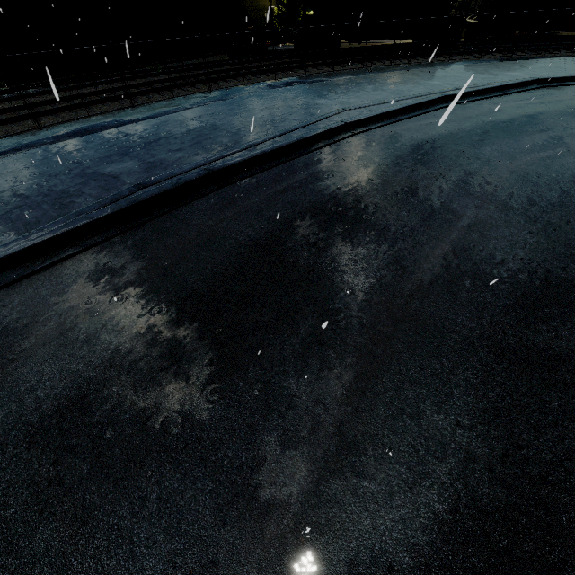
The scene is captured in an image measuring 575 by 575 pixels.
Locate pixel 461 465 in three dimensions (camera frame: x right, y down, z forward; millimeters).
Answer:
(1541, 1581, 2549)

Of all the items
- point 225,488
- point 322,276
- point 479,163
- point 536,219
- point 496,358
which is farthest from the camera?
point 479,163

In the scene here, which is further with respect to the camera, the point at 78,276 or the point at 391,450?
the point at 78,276

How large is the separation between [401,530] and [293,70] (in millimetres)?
21008

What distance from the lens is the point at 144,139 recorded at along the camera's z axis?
8781 mm

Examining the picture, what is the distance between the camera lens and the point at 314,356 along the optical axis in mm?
3410

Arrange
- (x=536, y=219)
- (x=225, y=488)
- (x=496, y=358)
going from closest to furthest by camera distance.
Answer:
(x=225, y=488), (x=496, y=358), (x=536, y=219)

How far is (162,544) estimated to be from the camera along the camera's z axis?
88.9 inches

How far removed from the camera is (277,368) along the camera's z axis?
3311 mm

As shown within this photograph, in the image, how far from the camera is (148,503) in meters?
2.45

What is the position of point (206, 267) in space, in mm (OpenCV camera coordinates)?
(-1323, -329, 4680)

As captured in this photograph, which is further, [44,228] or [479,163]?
[479,163]

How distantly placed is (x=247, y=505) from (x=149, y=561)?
0.79 m

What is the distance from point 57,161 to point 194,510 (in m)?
9.26

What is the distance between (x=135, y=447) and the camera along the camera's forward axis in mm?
2770

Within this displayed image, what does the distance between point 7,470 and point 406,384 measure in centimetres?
397

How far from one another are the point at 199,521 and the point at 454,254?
4.78 m

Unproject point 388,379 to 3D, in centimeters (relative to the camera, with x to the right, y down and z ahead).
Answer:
(111, 101, 316)

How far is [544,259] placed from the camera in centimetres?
448

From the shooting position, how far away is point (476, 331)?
3568 mm

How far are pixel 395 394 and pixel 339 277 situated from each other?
6.23 feet

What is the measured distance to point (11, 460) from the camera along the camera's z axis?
2734mm
